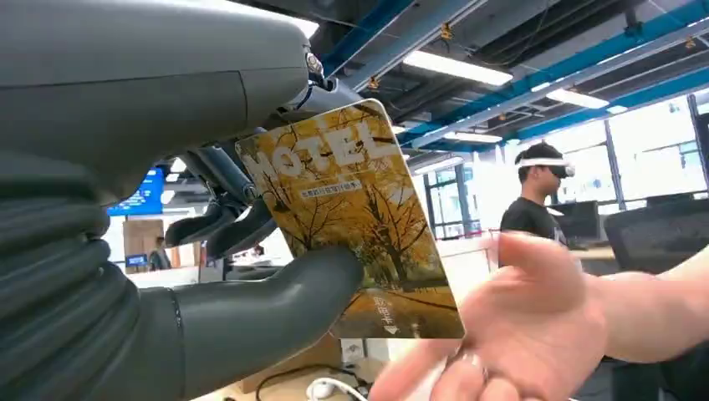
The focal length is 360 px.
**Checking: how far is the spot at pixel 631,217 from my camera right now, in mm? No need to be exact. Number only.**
719

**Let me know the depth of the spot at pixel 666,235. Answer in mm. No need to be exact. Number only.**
685

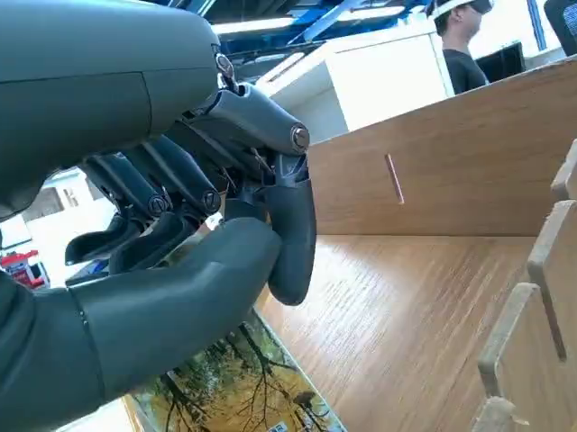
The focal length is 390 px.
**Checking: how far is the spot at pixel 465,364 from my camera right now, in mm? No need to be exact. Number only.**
134

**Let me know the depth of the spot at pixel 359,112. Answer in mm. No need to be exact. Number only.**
480

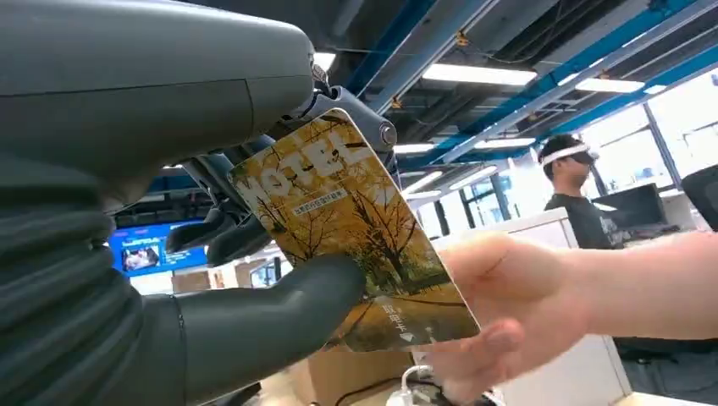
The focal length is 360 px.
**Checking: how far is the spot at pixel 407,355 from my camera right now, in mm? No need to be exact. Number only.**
759

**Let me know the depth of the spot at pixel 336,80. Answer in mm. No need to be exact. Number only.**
3392

